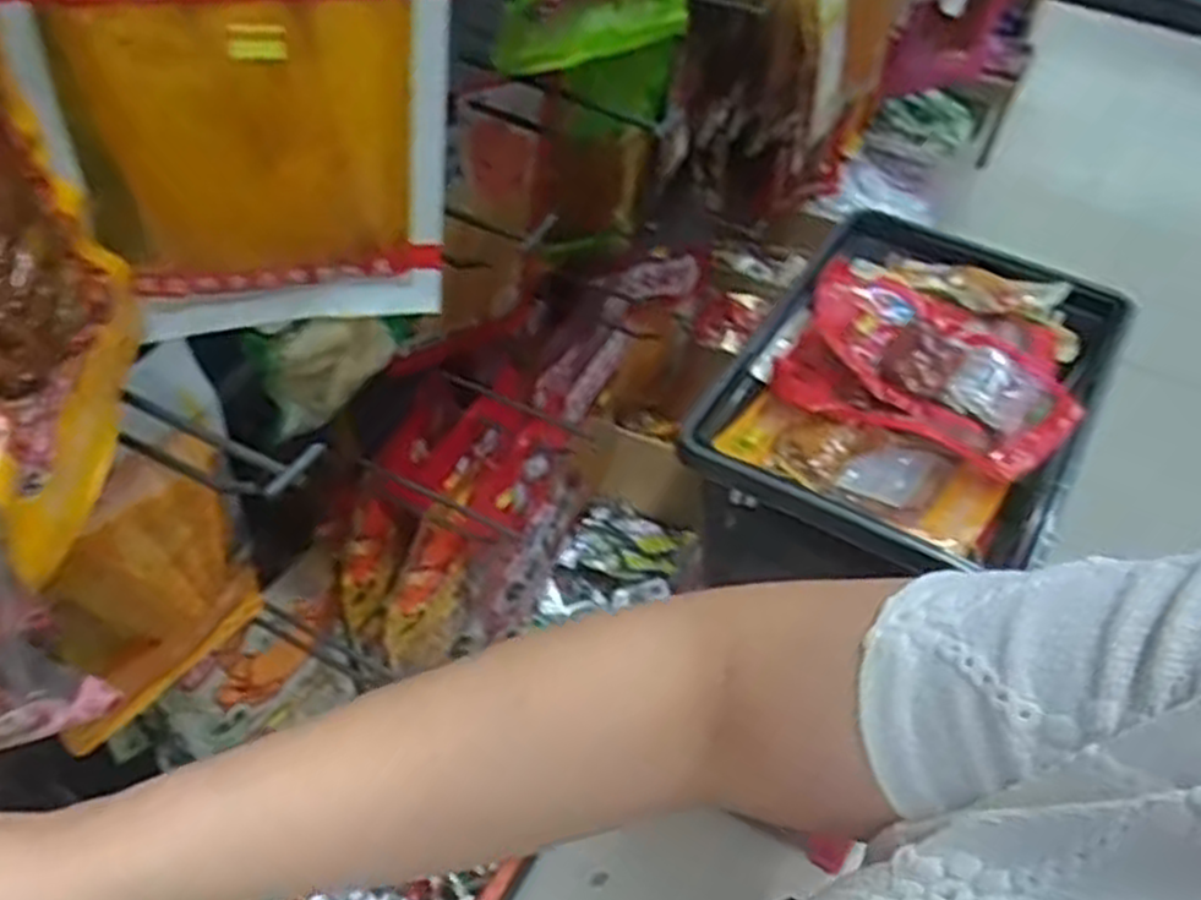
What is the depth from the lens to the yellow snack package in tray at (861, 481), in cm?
87.4
